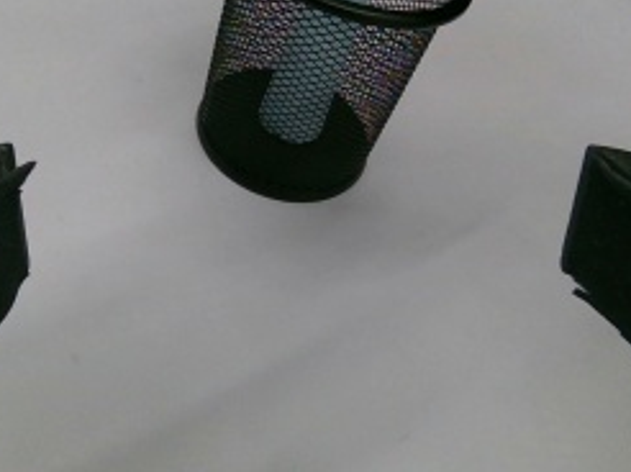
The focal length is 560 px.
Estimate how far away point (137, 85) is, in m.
0.271
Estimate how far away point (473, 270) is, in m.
0.242
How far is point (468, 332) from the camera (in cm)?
22.1
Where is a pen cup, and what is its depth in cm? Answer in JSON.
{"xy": [316, 55], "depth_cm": 18.6}
